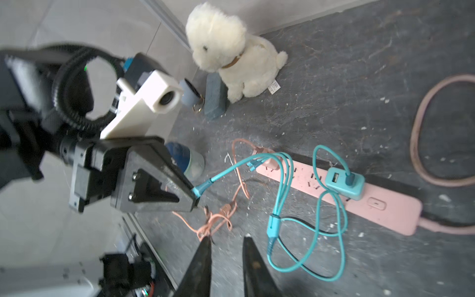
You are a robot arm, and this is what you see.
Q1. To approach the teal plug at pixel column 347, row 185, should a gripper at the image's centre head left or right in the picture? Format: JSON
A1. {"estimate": "right"}

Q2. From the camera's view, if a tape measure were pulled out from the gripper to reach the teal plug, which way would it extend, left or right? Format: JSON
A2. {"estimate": "right"}

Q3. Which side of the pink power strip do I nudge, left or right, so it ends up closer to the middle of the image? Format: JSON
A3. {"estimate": "right"}

